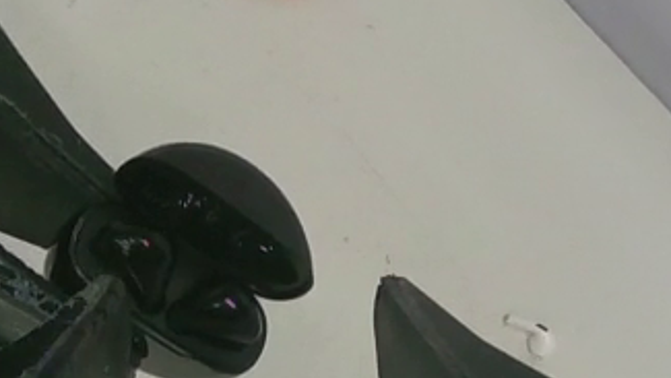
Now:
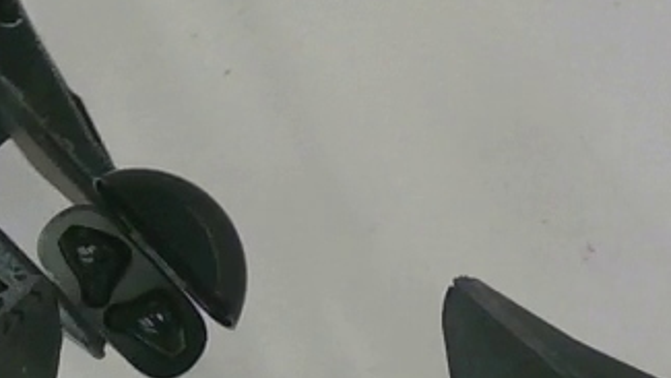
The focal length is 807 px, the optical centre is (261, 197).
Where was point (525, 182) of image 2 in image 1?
[322, 203]
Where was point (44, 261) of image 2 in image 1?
moved
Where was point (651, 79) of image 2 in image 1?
[411, 96]
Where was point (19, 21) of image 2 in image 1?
moved
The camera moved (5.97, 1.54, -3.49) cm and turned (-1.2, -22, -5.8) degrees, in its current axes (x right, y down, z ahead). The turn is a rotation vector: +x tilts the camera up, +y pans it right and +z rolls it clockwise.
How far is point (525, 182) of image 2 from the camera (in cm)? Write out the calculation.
Match in image 1: (322, 203)
Lens distortion: small
Corrected for the turn = (322, 203) rotated by (1.2, 22, 5.8) degrees = (659, 210)
Parallax in x = 659 - 525 = 134 px
Pixels from centre = 659 - 261 = 398 px
Depth = (focal length · move right - pixels from centre · move ahead) / parallax = (807 · 5.97 - 398 · (-3.49)) / 134 = (4817.79 - (-1389.02)) / 134 = 6206.81 / 134 = 46.3 cm
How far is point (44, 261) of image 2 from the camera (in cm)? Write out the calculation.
Match in image 1: it moved, so can't triangulate
Estimated depth ≈ 19.1 cm
